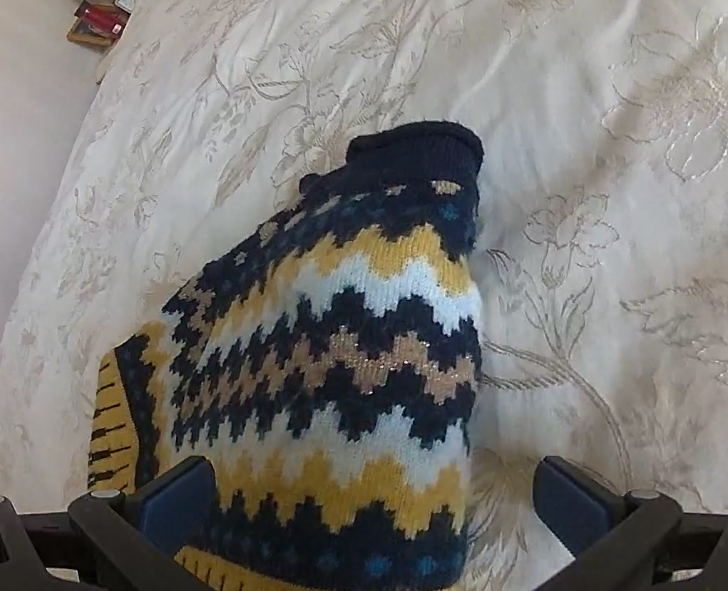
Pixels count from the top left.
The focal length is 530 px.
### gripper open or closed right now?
The gripper is open, with a wide gap between the jaws.

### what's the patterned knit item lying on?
a cream fabric with floral embroidery

### Let me know the depth of the spot at (441, 27).
Depth: 0.226m.

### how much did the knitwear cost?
can't tell from the photo

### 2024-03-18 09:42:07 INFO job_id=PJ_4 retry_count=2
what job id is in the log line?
The job id is PJ_4.

### Give me the depth of the embroidered bedspread seen at (690, 194).
The embroidered bedspread seen at (690, 194) sits about 0.126m away.

